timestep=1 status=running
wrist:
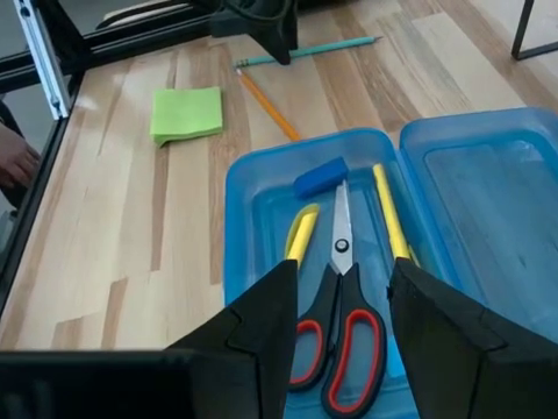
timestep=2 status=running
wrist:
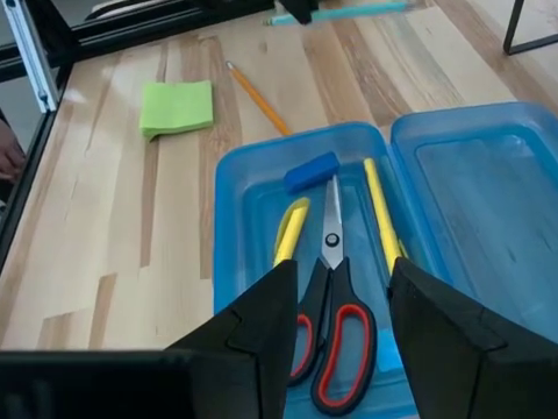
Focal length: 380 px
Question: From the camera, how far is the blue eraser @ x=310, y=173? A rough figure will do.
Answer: 327 mm

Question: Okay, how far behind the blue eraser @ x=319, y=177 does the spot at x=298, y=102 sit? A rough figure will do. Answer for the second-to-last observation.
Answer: 94 mm

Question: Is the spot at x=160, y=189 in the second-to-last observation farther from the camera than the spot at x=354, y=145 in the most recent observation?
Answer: Yep

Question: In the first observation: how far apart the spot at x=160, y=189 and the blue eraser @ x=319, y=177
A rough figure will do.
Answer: 167 mm

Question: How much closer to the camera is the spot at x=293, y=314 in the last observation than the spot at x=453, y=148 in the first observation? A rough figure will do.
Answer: 230 mm

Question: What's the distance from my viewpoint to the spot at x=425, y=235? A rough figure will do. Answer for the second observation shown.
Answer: 246 mm

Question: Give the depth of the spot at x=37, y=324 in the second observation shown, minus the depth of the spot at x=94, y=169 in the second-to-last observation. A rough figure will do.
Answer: -119 mm

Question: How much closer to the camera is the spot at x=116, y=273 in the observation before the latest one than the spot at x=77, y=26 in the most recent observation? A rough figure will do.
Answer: 254 mm

